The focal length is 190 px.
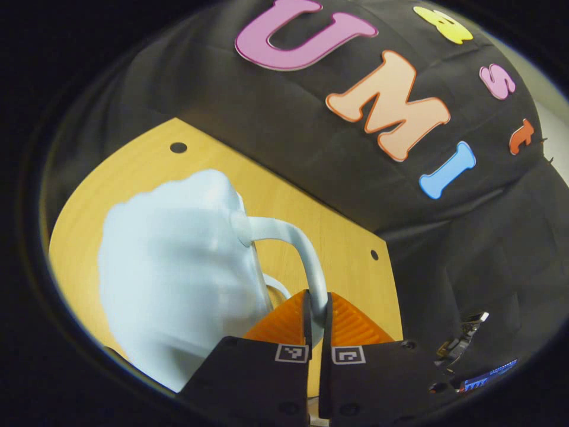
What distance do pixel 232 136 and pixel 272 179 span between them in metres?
0.218

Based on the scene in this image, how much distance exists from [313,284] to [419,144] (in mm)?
604

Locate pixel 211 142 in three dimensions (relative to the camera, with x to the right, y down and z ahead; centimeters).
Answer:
(-25.5, -26.5, 56.8)

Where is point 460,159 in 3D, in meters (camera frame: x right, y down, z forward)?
(0.631, -0.243, 0.447)

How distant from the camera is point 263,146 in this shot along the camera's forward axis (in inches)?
22.36

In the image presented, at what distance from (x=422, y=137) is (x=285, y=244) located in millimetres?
561

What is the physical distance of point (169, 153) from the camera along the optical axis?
1.462 feet

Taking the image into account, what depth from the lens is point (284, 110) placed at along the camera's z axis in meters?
0.457

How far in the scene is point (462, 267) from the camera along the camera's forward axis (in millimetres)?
603

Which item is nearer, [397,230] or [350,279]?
[350,279]

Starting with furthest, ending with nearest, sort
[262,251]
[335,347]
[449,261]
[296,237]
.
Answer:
[449,261]
[262,251]
[296,237]
[335,347]

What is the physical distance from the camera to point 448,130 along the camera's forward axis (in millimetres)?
384

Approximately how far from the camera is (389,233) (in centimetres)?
80.2

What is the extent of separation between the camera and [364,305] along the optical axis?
0.492m

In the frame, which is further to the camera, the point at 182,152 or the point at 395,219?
the point at 395,219

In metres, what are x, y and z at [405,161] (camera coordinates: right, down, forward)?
(0.391, -0.202, 0.512)

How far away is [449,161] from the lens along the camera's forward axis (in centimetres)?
46.7

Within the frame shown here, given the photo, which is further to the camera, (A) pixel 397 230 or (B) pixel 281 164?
(A) pixel 397 230

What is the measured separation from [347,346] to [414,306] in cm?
99.4

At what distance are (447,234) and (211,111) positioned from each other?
1.114m

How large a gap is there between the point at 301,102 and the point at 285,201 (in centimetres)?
34.4

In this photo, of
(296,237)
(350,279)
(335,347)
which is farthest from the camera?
(350,279)

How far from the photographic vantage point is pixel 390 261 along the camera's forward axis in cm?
74.2
